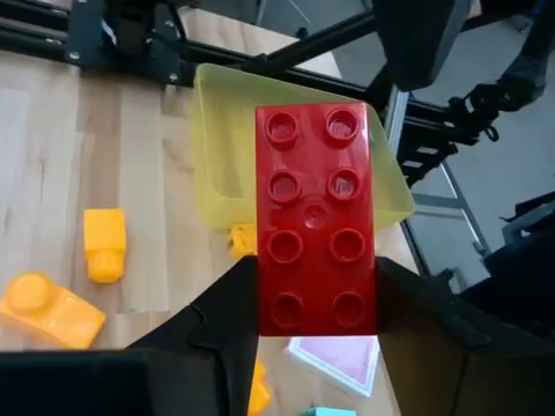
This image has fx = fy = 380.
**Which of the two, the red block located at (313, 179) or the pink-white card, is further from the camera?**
the pink-white card

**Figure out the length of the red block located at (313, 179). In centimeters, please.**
around 6.2 cm

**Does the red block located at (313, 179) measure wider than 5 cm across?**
no

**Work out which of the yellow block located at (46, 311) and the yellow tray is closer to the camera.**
the yellow block

